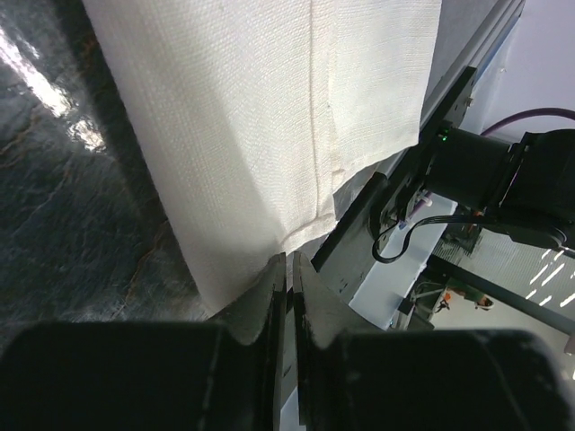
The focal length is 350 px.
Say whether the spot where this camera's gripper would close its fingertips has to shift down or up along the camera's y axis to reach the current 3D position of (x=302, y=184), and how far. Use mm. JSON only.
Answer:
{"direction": "up", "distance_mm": 32}

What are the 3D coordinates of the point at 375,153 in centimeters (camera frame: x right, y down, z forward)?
(4.6, -3.5, 19.5)

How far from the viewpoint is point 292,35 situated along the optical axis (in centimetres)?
10.9

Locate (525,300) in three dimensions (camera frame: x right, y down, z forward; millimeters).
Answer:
(2333, 840, 3500)

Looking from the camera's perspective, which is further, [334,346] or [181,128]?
[181,128]

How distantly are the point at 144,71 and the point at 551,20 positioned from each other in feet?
1.903

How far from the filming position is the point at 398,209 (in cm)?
30.9

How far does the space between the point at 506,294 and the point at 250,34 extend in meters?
4.330

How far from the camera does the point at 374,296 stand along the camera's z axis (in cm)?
44.9

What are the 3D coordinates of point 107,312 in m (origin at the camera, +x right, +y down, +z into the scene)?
(-0.055, 0.028, 0.103)

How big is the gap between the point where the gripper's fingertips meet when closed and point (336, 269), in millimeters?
125

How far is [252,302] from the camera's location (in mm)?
93

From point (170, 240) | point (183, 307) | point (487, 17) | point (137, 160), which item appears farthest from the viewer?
point (487, 17)

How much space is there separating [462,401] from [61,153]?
0.083m

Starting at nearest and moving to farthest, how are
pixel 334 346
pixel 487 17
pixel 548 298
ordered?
pixel 334 346, pixel 487 17, pixel 548 298

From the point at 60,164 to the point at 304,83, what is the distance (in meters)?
0.080

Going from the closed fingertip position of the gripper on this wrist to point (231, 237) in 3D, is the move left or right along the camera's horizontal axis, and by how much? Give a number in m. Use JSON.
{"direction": "left", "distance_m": 0.019}

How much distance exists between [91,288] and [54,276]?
12mm

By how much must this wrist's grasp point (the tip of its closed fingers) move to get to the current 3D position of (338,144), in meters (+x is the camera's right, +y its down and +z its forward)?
(0.023, -0.053, 0.016)

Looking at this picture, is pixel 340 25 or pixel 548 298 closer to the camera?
pixel 340 25

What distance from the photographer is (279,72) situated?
111mm

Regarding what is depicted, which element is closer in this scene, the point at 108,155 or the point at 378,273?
the point at 108,155

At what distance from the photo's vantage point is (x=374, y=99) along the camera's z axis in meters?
0.173

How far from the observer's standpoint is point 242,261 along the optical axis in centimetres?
12.8

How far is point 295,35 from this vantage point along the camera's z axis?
0.110 m

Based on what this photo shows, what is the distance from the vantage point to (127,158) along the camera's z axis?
0.088 meters

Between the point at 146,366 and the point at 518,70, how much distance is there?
0.648 metres
